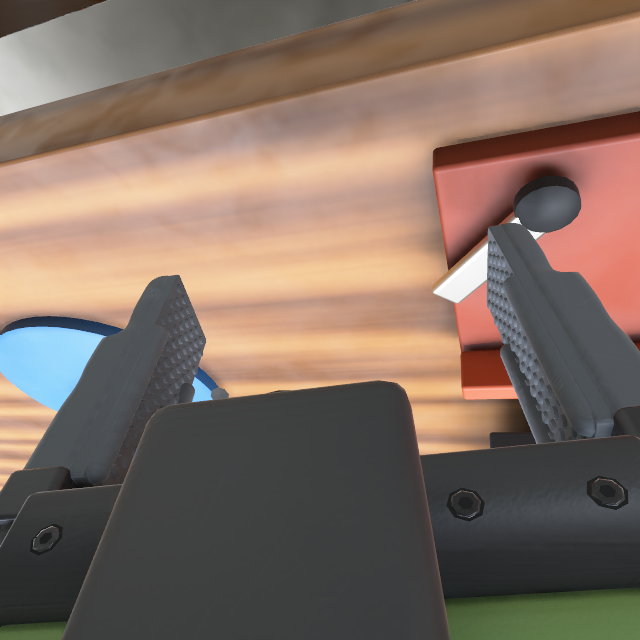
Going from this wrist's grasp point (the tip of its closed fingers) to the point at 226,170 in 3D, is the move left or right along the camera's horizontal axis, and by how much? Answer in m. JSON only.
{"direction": "left", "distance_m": 0.041}

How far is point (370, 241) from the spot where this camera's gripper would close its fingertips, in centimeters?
6.3

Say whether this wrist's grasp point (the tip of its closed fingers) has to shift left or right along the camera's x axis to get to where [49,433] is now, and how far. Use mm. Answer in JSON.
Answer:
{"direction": "left", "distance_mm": 63}

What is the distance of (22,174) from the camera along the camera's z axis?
0.689 feet

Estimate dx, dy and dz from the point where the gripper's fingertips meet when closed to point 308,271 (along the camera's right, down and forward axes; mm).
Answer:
(-10, -13, 77)

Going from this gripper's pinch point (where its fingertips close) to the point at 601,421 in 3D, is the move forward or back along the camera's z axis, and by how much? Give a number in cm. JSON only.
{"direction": "back", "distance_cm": 7.4}

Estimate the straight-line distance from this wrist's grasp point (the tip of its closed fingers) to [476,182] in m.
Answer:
0.062

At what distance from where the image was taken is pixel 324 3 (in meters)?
0.933

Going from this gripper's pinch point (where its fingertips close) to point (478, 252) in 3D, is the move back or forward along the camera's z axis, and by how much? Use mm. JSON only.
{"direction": "forward", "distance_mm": 20}

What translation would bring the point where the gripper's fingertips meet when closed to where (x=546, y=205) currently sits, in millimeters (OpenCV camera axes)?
(66, -26, -3)

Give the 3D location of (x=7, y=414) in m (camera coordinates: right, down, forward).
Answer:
(-0.288, 0.087, 0.454)

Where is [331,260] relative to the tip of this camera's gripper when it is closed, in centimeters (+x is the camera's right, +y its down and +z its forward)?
(0.1, -1.7, 6.9)

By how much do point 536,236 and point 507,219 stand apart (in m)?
0.012

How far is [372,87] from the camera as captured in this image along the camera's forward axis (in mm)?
158

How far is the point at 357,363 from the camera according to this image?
11.67 inches

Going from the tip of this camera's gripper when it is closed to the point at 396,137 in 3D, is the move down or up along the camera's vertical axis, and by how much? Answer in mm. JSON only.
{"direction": "up", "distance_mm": 53}

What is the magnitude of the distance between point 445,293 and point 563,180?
0.061 meters

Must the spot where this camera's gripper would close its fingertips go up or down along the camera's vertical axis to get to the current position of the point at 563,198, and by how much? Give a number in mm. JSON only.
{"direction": "up", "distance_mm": 28}

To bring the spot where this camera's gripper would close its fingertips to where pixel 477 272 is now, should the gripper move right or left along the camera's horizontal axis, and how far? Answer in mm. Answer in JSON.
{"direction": "right", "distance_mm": 55}
